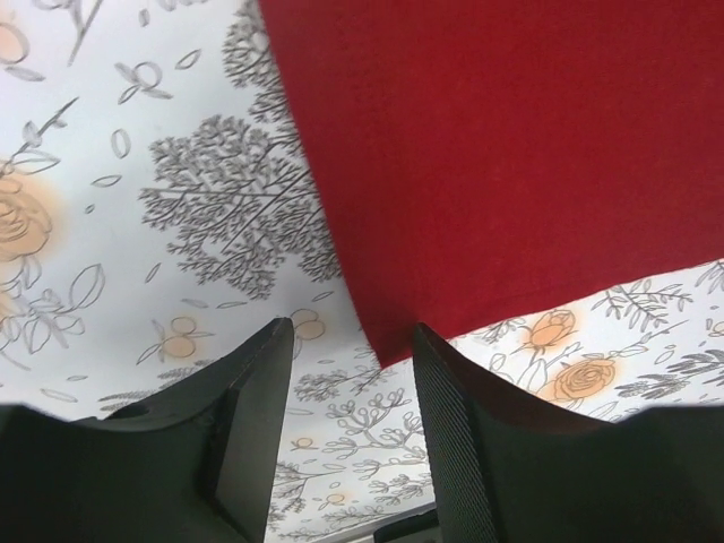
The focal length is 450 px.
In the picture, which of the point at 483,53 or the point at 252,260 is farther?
the point at 252,260

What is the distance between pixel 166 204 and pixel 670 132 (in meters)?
0.14

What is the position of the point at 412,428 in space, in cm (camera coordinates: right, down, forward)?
(2.7, 6.9, 20.2)

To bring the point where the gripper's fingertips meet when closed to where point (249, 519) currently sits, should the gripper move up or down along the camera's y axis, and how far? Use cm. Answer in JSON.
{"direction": "down", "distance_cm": 3.4}

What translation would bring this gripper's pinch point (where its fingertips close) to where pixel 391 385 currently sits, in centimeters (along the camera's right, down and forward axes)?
(1.7, 2.7, 3.3)

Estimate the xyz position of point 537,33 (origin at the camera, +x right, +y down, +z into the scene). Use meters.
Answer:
(0.044, -0.058, 0.106)

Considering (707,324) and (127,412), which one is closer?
(127,412)

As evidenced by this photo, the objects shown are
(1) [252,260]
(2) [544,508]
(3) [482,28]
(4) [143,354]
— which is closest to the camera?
(2) [544,508]

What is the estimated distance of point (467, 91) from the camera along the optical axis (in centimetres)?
11.3

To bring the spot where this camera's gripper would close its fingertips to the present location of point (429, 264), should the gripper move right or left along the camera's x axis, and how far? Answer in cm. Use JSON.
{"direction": "right", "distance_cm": 2.6}

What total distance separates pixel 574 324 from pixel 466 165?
86 millimetres

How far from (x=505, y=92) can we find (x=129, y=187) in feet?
0.34

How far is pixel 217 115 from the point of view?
113 mm

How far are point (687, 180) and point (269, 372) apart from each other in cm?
13.6

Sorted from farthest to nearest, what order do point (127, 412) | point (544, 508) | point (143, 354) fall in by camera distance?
point (143, 354), point (127, 412), point (544, 508)

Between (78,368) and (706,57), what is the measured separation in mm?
217

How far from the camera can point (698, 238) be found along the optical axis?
0.484 feet

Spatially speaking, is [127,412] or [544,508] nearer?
[544,508]

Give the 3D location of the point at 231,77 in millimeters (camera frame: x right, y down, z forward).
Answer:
(-30, -48, 108)

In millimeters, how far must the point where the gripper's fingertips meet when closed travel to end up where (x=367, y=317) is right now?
10

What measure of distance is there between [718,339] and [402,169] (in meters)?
0.16

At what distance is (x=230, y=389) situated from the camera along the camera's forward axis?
8.6cm

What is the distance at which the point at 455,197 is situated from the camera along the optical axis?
131 millimetres

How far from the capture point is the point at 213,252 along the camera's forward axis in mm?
137

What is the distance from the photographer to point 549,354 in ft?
0.59

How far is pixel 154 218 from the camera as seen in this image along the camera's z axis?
0.13 m

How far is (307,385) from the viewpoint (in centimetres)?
17.7
